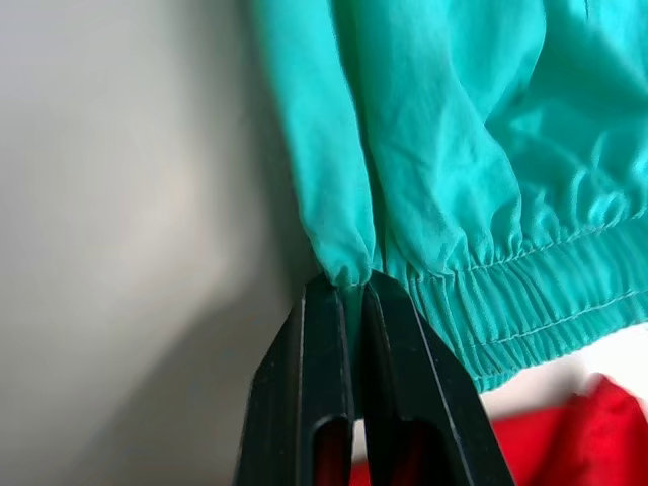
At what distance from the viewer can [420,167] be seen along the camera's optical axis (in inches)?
3.60

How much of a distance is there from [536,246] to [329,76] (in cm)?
8.2

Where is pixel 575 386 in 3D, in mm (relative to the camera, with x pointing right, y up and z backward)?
(96, -55, -147)

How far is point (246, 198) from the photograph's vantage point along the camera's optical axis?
9.1 cm

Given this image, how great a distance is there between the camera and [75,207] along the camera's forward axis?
7.6cm

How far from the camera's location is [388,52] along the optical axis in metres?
0.082

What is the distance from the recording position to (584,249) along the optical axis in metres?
0.124

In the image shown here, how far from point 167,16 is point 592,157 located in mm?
130

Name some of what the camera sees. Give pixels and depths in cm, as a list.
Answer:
- shorts [446,131]: 9.2 cm

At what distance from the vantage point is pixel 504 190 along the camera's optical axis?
0.111 meters

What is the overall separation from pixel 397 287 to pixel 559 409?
105 millimetres

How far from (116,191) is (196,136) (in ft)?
0.069

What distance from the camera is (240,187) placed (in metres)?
0.091

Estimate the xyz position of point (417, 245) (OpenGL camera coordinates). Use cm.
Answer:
(2.3, -0.1, -9.6)

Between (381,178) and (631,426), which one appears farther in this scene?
(631,426)

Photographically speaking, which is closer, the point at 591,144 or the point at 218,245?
the point at 218,245

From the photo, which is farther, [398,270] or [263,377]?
[398,270]

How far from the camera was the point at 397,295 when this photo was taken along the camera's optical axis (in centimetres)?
7.6
